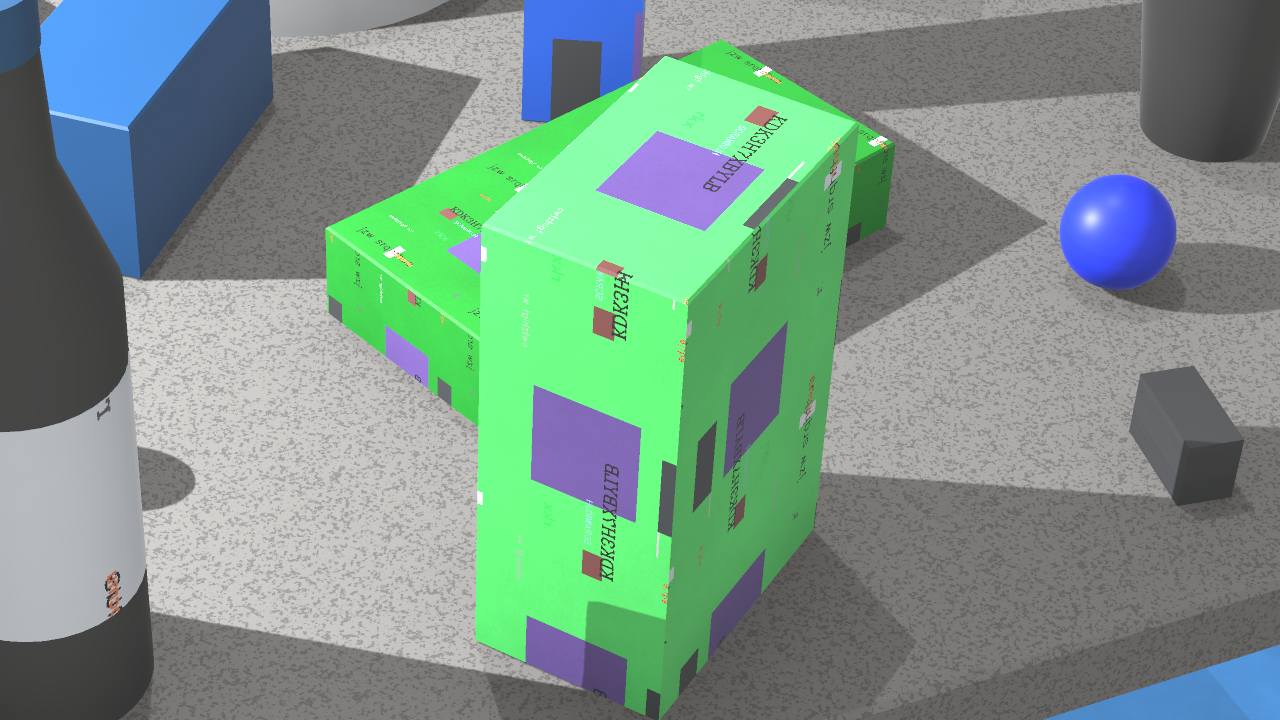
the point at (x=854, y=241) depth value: 102.6 centimeters
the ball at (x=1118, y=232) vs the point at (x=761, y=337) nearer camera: the point at (x=761, y=337)
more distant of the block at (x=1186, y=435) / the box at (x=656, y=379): the block
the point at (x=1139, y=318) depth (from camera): 100.1 centimeters
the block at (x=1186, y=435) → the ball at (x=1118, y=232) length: 9.7 centimeters
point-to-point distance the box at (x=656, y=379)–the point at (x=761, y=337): 4.9 centimeters
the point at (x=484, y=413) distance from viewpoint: 80.7 centimeters
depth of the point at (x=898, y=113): 109.3 centimeters
